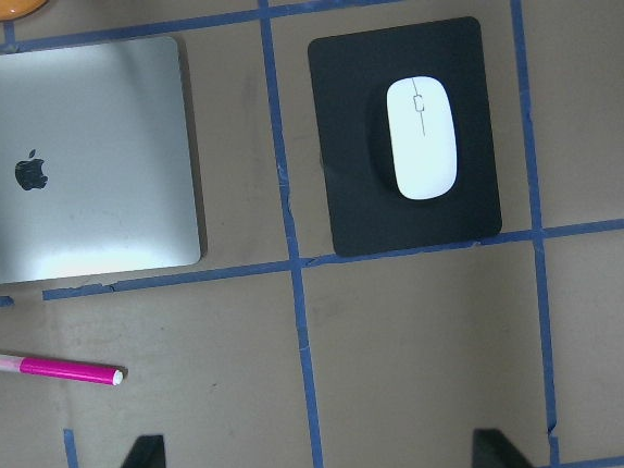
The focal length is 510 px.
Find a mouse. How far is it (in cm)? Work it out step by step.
Location: (421, 138)
Edges: (415, 77), (430, 198)
Span in the image = √((430 - 415)² + (198 - 77)²) = 122 px
Physical span ≈ 11.2 cm
Distance = focal length × physical span / span in the image = 510 × 11.2 / 122 = 46.8 cm
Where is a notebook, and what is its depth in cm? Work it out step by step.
Location: (60, 163)
Edges: (42, 51), (65, 276)
Span in the image = √((65 - 42)² + (276 - 51)²) = 226 px
Physical span ≈ 21.5 cm
Distance = focal length × physical span / span in the image = 510 × 21.5 / 226 = 48.5 cm
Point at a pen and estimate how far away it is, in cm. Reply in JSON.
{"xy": [52, 369], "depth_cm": 49.7}
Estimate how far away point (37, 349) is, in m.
0.505
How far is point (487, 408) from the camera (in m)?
0.508
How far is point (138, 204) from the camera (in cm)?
48.8
